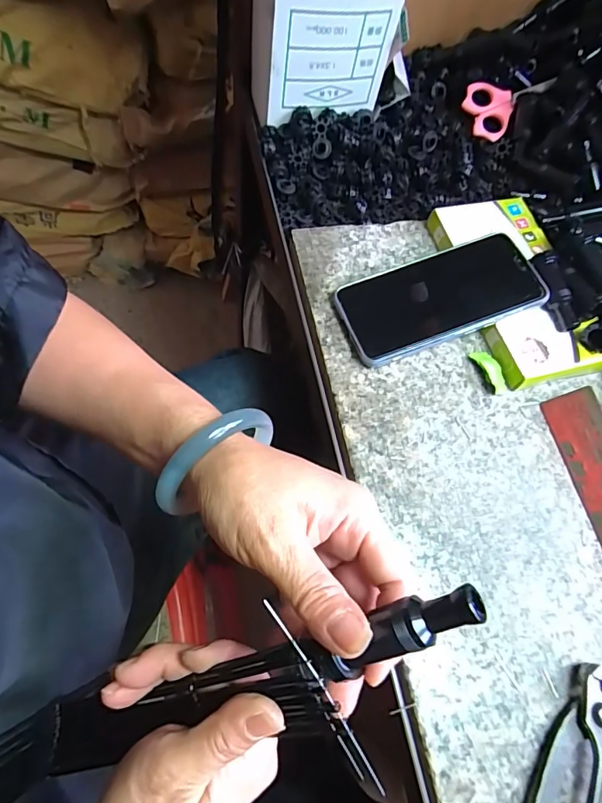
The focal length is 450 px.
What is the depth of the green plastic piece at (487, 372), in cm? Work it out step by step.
Opposite edges: (476, 351), (503, 394)
Physical size across the view: about 4.0 cm
Size in pixels = sqrt((503 - 476)^2 + (394 - 351)^2) = 51 px
Depth = focal length * physical size / size in pixels = 450 * 4.0 / 51 = 35.3 cm
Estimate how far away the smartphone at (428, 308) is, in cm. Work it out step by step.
Opposite edges: (346, 331), (531, 263)
Physical size across the view: about 15.9 cm
Size in pixels = sqrt((531 - 346)^2 + (331 - 263)^2) = 197 px
Depth = focal length * physical size / size in pixels = 450 * 15.9 / 197 = 36.3 cm
